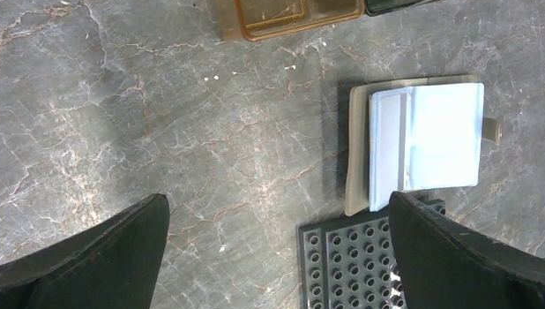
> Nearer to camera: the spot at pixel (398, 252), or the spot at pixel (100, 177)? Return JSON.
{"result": "spot at pixel (398, 252)"}
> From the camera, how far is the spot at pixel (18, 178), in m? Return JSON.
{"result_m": 0.243}
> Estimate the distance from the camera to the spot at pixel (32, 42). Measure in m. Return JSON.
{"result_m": 0.231}
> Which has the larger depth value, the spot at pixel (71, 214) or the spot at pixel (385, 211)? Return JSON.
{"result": "spot at pixel (385, 211)"}
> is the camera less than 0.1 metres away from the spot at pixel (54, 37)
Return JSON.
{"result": false}
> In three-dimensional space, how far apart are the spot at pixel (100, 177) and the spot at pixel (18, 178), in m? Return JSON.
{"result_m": 0.047}
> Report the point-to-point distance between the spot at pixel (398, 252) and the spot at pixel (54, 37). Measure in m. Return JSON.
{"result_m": 0.230}
